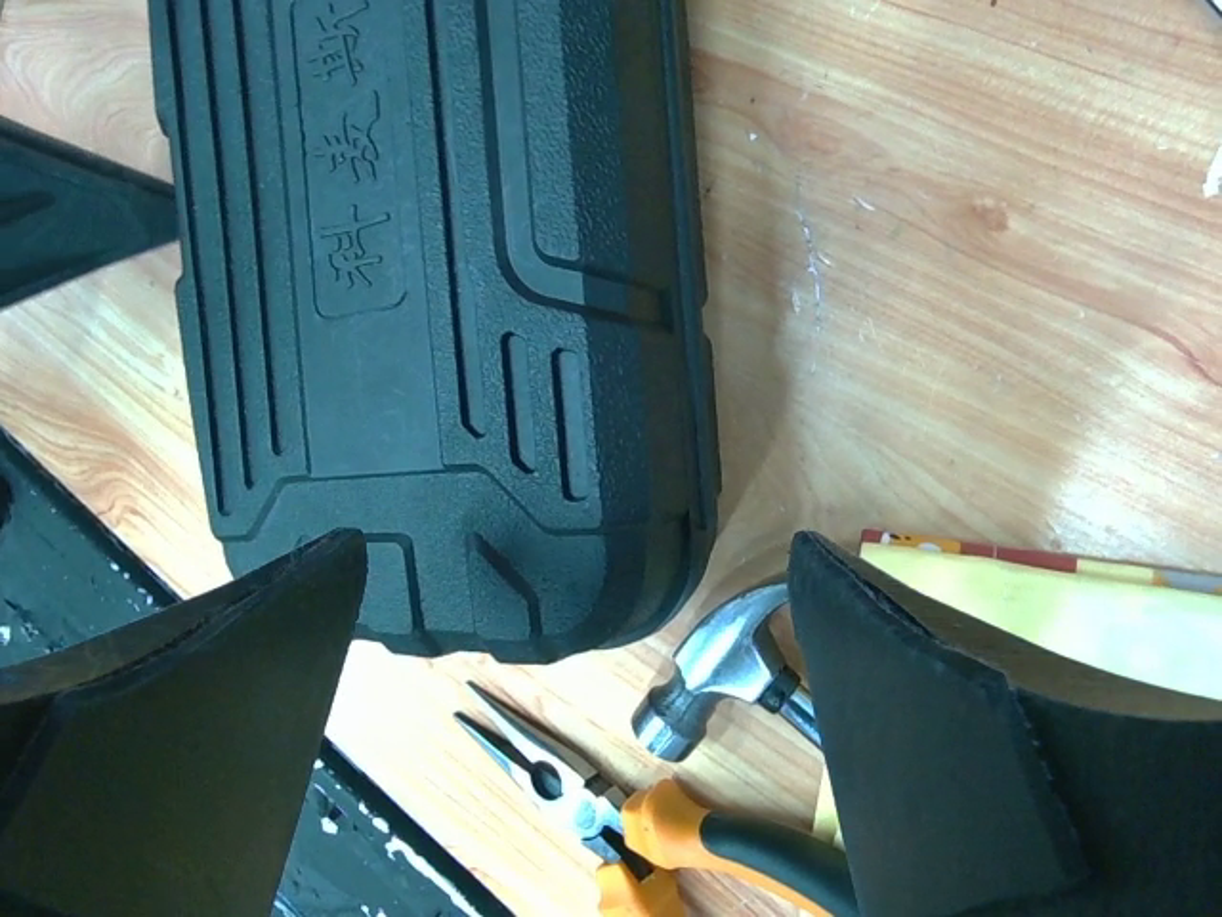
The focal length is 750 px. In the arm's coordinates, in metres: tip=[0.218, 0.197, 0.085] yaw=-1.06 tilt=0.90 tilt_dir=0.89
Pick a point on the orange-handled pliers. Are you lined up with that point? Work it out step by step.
Orange-handled pliers: pixel (655, 831)
Where the gripper would land if lowered vertically: (588, 545)
Gap right in the image: about -0.004 m
Gap up in the image: about -0.089 m
Image right, in the arm's axes = (cos(yaw), sin(yaw)) = (cos(-1.06), sin(-1.06)) = (0.489, -0.872)
Image up, in the arm's axes = (-sin(yaw), cos(yaw)) = (0.872, 0.489)
Move = gap right * image right + gap up * image up = -0.004 * (0.489, -0.872) + (-0.089) * (0.872, 0.489) = (-0.080, -0.040) m
Target = tip + move = (0.218, 0.197) + (-0.080, -0.040) = (0.138, 0.157) m
Length of the move = sqrt((-0.080)^2 + (-0.040)^2) = 0.089 m
Lined up (within 0.02 m)? 0.089 >= 0.02, so no
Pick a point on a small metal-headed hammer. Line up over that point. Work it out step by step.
Small metal-headed hammer: pixel (728, 658)
Where the gripper would land if lowered vertically: (588, 545)
Gap right in the image: about 0.016 m
Gap up in the image: about -0.037 m
Image right, in the arm's axes = (cos(yaw), sin(yaw)) = (cos(-1.06), sin(-1.06)) = (0.489, -0.872)
Image up, in the arm's axes = (-sin(yaw), cos(yaw)) = (0.872, 0.489)
Move = gap right * image right + gap up * image up = 0.016 * (0.489, -0.872) + (-0.037) * (0.872, 0.489) = (-0.024, -0.032) m
Target = tip + move = (0.218, 0.197) + (-0.024, -0.032) = (0.194, 0.165) m
Length of the move = sqrt((-0.024)^2 + (-0.032)^2) = 0.040 m
Lined up before the move (within 0.02 m)? 0.040 >= 0.02, so no
